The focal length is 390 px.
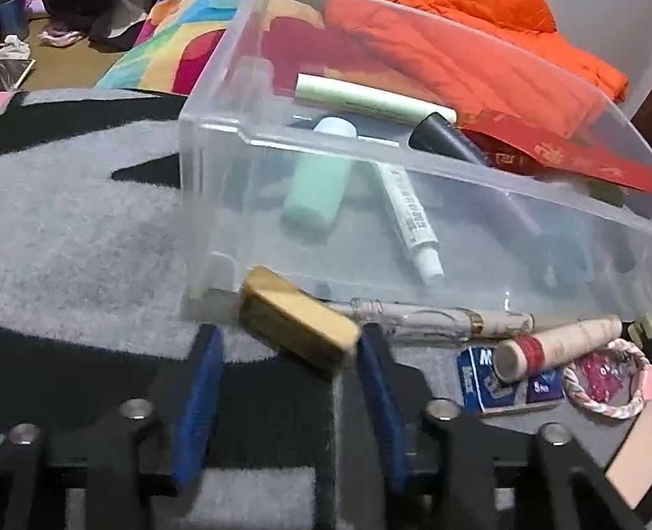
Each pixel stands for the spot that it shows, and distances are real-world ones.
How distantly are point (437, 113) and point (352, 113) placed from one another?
2.26 inches

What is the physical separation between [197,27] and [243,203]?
0.442m

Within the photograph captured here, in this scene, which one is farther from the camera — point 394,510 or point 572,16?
point 572,16

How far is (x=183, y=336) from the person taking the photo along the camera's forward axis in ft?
0.414

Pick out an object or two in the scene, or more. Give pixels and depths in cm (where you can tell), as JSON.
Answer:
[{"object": "gold block", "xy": [298, 319], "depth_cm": 12.1}, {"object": "wooden cylinder", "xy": [556, 349], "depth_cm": 13.4}, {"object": "glass tube", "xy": [426, 319]}, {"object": "blue card box", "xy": [508, 393], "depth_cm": 13.5}, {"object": "clear plastic bin", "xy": [419, 213]}]

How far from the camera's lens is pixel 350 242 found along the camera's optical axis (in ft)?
0.389

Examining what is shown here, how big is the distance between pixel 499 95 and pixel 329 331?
20.9 cm

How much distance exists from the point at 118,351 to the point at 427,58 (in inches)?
8.96

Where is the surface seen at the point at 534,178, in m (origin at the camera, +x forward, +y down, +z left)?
(0.191, -0.045, -0.116)

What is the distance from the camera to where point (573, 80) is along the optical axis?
0.712 feet

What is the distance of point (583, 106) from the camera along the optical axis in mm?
231

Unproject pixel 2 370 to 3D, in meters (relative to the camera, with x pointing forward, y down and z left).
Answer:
(0.095, 0.038, 0.107)

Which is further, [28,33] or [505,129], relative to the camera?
[28,33]

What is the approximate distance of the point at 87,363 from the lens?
0.357 feet

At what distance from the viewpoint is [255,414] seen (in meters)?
0.118

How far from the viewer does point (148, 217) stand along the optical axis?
0.142m

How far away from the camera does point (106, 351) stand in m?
0.114

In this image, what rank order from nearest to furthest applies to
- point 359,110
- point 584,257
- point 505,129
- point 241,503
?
point 241,503, point 584,257, point 505,129, point 359,110
